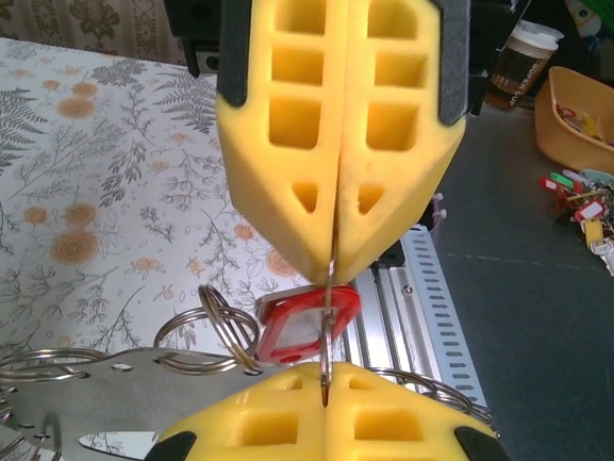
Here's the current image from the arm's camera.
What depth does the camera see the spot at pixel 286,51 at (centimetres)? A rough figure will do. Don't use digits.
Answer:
eight centimetres
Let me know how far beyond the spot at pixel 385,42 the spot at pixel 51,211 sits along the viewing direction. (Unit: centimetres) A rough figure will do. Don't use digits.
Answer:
thirty-three centimetres
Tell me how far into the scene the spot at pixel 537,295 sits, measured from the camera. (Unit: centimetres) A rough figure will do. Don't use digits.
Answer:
forty-eight centimetres
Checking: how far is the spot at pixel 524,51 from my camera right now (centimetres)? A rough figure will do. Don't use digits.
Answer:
sixty-eight centimetres
